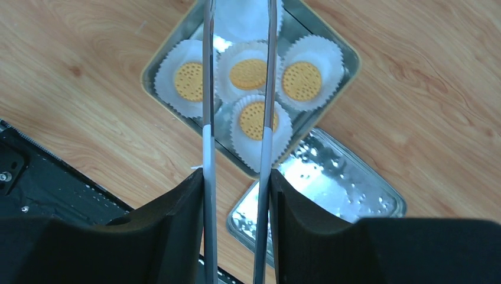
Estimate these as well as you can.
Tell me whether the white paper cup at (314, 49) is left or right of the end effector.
right

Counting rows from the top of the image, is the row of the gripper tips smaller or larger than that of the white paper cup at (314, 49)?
larger

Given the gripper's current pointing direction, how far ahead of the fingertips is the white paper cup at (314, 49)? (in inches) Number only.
7.6

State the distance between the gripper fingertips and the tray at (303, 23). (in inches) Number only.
9.4

